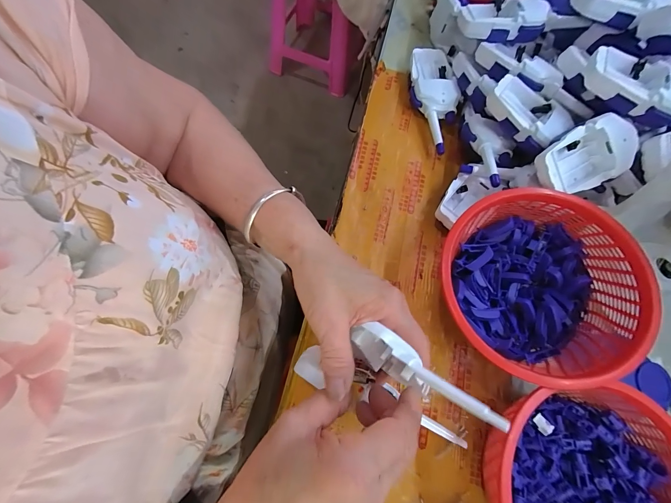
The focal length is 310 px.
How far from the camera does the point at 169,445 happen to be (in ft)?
0.692

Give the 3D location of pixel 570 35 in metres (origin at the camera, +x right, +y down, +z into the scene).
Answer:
(0.307, -0.282, 0.401)

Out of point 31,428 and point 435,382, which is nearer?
point 31,428

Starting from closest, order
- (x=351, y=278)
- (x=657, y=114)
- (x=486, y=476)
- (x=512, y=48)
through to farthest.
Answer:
1. (x=351, y=278)
2. (x=486, y=476)
3. (x=657, y=114)
4. (x=512, y=48)

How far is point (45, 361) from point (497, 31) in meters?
0.532

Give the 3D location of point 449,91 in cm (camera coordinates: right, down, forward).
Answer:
(15.6, -21.7, 41.8)

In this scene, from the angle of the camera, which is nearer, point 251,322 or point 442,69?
point 251,322

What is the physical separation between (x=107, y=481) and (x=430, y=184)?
15.89 inches

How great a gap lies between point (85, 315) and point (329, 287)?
13.8 cm

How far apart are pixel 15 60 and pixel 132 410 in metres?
0.187

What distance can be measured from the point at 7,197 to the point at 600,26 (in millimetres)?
567

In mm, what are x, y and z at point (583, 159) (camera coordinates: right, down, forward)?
(267, -99, 330)

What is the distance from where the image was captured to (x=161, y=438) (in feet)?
0.675

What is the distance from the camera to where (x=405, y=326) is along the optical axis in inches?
8.98

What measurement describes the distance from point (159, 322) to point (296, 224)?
116mm

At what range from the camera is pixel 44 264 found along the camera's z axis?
0.144 meters

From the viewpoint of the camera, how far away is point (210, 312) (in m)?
0.251

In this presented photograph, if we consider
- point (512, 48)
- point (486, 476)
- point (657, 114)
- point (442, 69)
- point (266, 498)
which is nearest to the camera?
point (266, 498)

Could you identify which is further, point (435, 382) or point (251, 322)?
point (251, 322)

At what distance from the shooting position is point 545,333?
1.034ft

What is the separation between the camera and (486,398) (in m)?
0.322

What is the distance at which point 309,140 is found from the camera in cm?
122.2

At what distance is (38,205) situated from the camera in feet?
0.473
